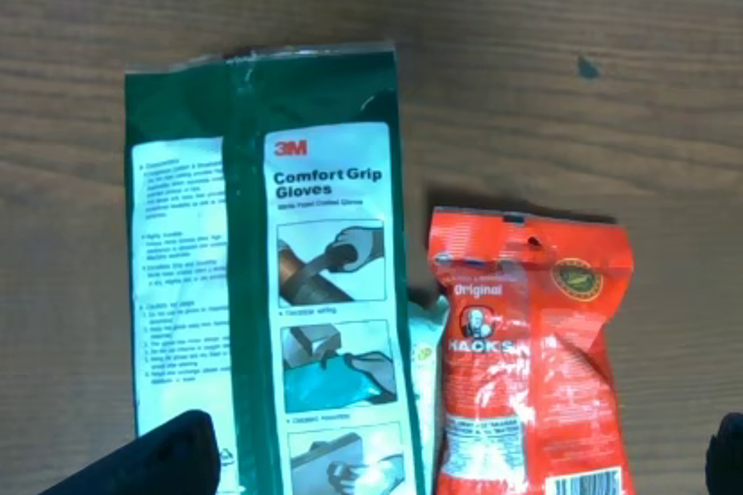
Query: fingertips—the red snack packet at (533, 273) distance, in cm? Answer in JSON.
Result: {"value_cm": 21.0}
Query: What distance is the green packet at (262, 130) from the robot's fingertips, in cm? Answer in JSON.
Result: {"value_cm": 22.7}
